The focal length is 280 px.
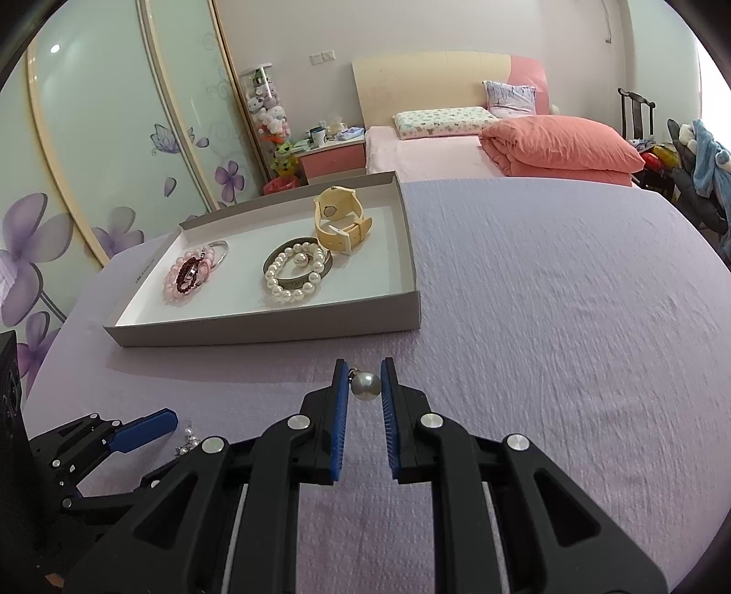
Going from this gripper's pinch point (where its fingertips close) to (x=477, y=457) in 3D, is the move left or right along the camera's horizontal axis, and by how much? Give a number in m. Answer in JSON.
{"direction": "right", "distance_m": 0.031}

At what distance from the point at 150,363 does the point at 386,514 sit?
240 millimetres

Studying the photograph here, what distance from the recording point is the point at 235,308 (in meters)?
0.233

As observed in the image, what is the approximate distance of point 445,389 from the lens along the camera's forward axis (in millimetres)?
150

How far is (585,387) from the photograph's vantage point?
4.94 inches

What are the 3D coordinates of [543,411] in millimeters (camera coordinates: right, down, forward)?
(100, 64, 125)

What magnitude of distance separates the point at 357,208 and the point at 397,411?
23.1cm

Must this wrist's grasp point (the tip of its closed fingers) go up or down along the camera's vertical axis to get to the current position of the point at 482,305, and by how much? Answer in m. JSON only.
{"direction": "up", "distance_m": 0.030}

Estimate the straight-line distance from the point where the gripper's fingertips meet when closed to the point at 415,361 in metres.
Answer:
0.048

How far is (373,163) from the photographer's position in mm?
1287

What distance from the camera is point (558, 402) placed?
0.125 m

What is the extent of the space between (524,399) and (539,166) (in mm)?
1050

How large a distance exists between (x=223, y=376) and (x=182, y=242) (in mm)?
277

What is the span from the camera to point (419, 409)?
8.6cm

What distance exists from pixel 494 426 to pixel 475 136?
1734 millimetres

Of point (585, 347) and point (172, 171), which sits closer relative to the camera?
point (585, 347)

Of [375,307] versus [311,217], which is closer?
[375,307]

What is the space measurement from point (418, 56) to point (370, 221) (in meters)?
1.991

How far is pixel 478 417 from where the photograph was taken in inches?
5.27

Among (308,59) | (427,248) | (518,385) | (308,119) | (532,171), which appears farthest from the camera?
(308,119)

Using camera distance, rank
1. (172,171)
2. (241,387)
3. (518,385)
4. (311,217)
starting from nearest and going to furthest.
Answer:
(518,385)
(241,387)
(311,217)
(172,171)

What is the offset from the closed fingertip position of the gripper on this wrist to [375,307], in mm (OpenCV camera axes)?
(5, -30, 37)

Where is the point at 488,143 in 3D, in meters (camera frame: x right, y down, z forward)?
(0.620, -0.771, 1.167)

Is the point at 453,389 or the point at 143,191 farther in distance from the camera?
the point at 143,191

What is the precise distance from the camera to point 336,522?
107mm

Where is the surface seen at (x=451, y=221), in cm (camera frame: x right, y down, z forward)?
(8.8, -7.6, 26.9)

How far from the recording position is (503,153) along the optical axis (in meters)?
1.042
